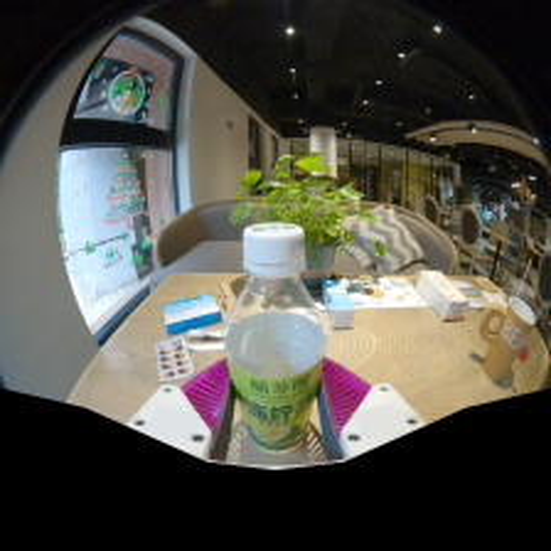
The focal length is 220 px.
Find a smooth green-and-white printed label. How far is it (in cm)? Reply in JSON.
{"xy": [276, 397], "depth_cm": 10.2}
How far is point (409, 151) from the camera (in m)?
4.558
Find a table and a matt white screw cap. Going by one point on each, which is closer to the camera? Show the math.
Table: at (419, 360), depth: about 26.7 cm
Matt white screw cap: at (274, 247), depth: about 8.8 cm
Comparison: 8.8 < 26.7
Closer to the camera: matt white screw cap
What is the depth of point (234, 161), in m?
2.570
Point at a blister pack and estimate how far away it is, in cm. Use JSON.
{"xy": [173, 360], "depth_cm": 28.6}
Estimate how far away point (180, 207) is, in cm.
161.8
